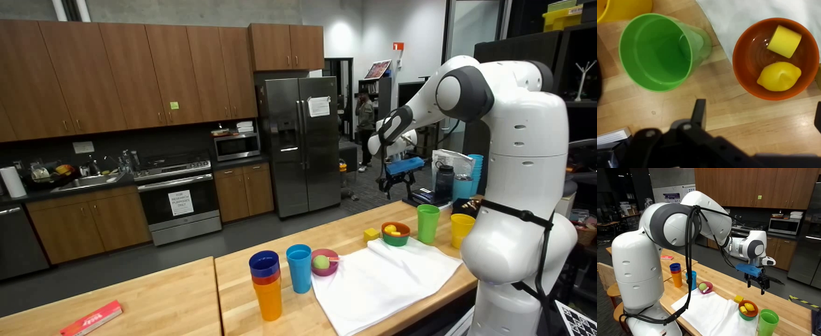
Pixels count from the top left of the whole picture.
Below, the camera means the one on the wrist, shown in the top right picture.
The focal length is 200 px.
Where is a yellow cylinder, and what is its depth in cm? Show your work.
Location: (784, 41)
Edges: (779, 54), (790, 29)
Size in the image = sqrt((790 - 779)^2 + (54 - 29)^2) = 27 px
Real size: about 3.6 cm
Distance = focal length * real size / size in the image = 200 * 3.6 / 27 = 26.7 cm
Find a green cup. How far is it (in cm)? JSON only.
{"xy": [662, 54], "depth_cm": 30.5}
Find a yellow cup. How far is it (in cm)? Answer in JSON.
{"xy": [625, 4], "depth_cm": 27.9}
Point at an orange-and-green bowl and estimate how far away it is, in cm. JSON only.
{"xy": [750, 54], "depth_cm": 32.6}
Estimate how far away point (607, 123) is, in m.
0.450
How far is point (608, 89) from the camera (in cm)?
42.5
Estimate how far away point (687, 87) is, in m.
0.391
